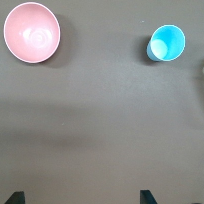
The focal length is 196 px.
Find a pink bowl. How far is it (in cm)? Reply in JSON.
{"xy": [32, 32], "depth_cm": 50.8}
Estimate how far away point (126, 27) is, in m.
0.509
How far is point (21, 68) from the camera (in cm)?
53.3
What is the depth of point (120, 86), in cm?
53.4
